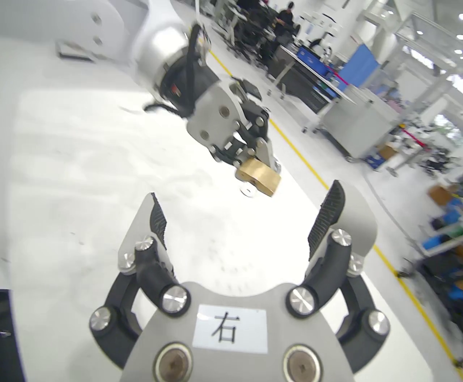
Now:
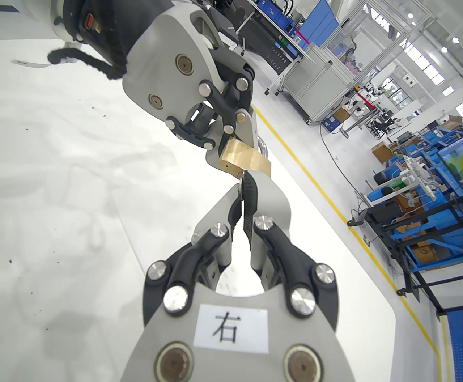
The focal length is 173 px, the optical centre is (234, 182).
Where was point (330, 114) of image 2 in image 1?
[373, 152]
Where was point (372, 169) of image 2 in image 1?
[427, 213]
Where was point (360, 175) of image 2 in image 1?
[412, 219]
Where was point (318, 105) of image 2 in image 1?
[360, 142]
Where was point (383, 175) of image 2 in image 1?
[441, 220]
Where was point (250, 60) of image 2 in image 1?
[289, 102]
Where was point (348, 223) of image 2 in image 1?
[398, 274]
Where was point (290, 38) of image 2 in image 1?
[327, 82]
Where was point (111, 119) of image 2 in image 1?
[169, 151]
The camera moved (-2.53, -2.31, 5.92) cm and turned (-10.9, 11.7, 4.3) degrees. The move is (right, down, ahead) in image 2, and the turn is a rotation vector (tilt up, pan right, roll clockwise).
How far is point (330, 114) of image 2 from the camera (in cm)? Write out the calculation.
Same point in image 1: (373, 152)
Lens distortion: small
With the camera's turn undone = (373, 152) rotated by (10.9, -11.7, -4.3) degrees = (324, 114)
Shift in x = 324 − 330 = -6 px, too small to triangulate
Depth by eye ≈ 330.9 cm
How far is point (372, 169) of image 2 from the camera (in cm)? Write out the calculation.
Same point in image 1: (427, 213)
Lens distortion: too large to triangulate
Depth by eye ≈ 386.1 cm
